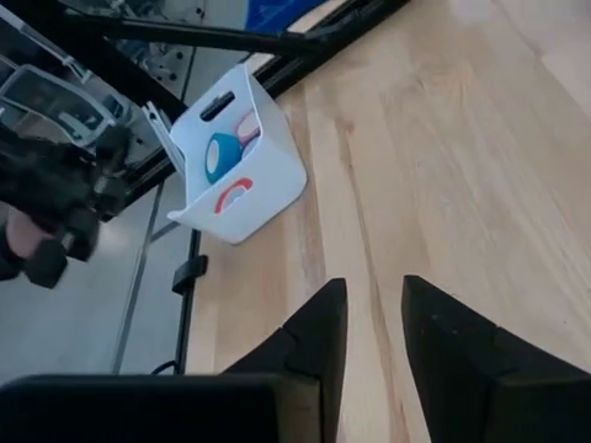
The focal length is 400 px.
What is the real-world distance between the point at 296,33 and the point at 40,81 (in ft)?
10.351

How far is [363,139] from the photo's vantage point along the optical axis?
0.409 meters

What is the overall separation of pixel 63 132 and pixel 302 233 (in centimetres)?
350.1

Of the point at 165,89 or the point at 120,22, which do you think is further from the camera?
the point at 165,89

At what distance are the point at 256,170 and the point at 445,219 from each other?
0.606 ft

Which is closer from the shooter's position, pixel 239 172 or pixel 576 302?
pixel 576 302

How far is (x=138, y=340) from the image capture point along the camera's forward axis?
2.094 metres

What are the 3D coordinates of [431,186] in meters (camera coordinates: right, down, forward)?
(0.114, -0.029, 0.323)

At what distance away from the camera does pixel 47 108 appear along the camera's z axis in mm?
3107

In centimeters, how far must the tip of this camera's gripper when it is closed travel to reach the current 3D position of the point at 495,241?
19.6

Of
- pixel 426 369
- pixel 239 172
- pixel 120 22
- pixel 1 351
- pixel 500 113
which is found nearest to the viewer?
pixel 426 369

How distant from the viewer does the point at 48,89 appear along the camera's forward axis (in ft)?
9.975

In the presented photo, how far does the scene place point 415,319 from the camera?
0.087 meters

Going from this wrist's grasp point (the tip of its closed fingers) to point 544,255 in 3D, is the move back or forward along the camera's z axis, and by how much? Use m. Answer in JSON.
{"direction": "forward", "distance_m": 0.131}

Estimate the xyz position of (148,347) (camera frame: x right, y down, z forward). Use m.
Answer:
(-0.708, 0.614, 2.005)

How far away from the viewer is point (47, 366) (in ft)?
8.640

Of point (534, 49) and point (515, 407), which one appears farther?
point (534, 49)

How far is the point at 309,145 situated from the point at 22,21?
352mm

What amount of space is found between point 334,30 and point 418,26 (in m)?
0.115

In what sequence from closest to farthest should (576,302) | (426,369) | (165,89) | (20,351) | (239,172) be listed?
(426,369)
(576,302)
(239,172)
(165,89)
(20,351)

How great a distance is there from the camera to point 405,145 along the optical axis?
365mm

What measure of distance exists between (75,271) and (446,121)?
3.314m

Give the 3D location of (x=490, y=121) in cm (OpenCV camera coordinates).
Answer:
(16.1, -8.3, 31.5)

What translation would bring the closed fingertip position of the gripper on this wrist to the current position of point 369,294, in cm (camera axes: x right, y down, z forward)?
(3.8, 3.9, 20.5)

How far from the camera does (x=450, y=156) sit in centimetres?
32.5

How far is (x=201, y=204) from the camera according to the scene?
0.411 meters

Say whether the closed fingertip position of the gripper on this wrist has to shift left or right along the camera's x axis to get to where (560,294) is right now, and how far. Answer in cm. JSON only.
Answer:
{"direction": "right", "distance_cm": 13.7}
